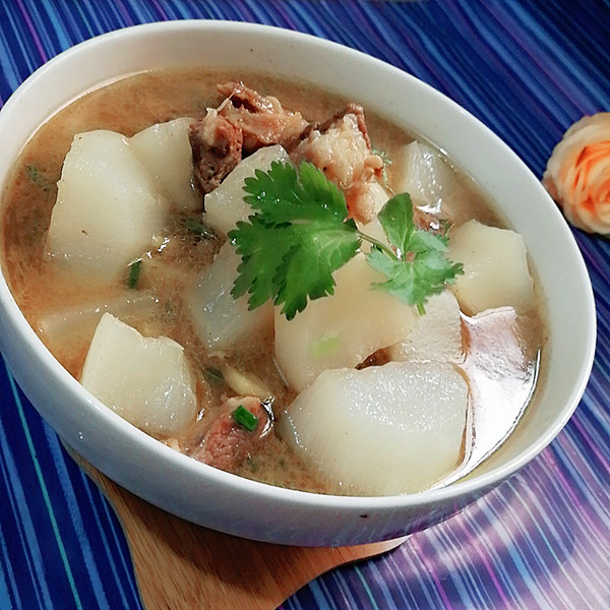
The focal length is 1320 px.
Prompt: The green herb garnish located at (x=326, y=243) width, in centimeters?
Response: About 4.3 cm

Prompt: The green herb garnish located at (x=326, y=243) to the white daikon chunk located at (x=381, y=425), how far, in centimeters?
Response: About 5.7 cm

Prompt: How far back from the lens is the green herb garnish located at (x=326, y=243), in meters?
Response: About 0.398 m

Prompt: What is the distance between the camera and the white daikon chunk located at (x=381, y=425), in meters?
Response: About 0.390 m

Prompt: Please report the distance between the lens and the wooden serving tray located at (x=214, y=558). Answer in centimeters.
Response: About 40.3 cm

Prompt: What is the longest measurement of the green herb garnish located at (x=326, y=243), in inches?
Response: About 2.8 in

